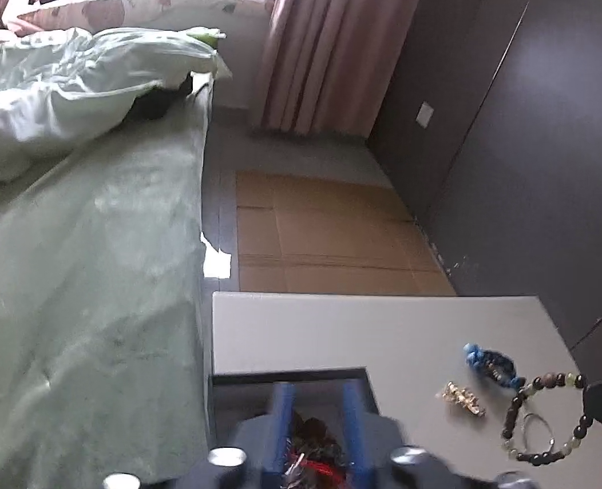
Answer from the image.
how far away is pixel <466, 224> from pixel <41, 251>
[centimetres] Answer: 111.7
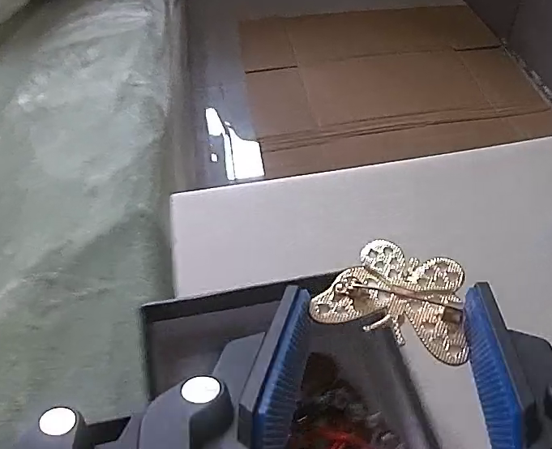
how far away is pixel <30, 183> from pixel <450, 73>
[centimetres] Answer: 103.3
